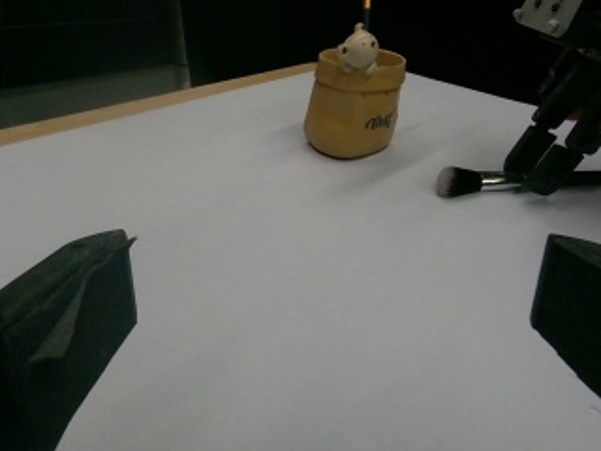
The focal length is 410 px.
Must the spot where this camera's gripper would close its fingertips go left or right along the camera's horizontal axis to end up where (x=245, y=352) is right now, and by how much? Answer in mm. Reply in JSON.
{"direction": "left", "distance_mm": 33}

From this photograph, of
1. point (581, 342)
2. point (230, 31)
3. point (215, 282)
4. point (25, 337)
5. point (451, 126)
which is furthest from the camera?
point (230, 31)

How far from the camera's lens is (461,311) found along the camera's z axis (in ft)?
0.727

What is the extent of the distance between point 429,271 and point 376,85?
16.2cm

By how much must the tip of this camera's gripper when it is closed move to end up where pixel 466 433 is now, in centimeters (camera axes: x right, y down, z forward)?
(6.0, 7.7, 5.2)

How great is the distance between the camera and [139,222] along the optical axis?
0.272 meters

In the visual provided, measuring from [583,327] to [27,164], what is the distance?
0.383 metres

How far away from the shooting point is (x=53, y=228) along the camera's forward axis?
0.858ft

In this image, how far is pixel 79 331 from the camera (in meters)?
0.067

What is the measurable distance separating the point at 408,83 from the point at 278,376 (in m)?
0.487

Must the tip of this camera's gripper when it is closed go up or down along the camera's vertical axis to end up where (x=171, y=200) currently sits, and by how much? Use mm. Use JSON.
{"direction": "up", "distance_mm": 26}

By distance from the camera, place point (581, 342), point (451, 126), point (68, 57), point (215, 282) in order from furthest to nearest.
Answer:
point (68, 57), point (451, 126), point (215, 282), point (581, 342)

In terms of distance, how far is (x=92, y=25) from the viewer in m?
1.480

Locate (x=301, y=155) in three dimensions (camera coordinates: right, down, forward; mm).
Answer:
(1, -63, 368)

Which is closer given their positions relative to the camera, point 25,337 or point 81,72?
point 25,337

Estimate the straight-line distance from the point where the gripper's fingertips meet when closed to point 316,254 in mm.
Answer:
141

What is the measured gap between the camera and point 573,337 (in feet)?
0.268

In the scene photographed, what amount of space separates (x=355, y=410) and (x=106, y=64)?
68.83 inches

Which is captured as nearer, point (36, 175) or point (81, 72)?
point (36, 175)

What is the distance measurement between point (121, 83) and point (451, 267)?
171.4cm

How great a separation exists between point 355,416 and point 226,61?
1.928 metres

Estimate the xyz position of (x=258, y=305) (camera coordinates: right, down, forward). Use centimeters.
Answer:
(-2.3, 4.2, 21.6)

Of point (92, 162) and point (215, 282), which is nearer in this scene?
point (215, 282)

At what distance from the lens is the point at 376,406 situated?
0.173 metres

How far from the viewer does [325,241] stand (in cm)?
26.5

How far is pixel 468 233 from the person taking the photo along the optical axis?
11.04 inches

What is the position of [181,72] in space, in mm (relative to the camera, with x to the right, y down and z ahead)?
(-520, -667, 1760)
